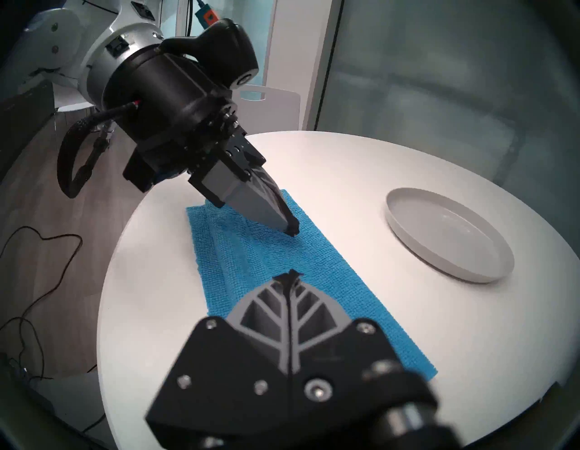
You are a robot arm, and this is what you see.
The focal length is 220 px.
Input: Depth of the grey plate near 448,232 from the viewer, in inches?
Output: 11.1 in.
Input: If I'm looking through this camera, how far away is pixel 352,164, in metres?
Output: 0.444 m.
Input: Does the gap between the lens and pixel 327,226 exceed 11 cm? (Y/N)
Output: Y.
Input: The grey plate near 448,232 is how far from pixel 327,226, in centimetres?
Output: 17.9 cm.
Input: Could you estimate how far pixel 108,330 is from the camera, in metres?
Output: 0.122 m.
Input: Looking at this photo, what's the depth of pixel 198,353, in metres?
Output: 0.060 m.
